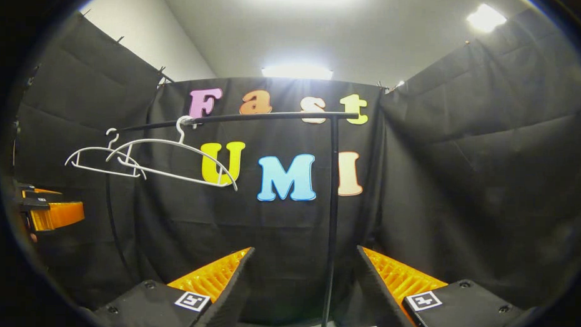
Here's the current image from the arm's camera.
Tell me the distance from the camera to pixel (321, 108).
127.0 centimetres.
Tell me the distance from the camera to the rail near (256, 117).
48.1 centimetres.
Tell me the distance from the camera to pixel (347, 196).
111.6 centimetres.
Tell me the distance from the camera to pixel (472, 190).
47.3 centimetres.
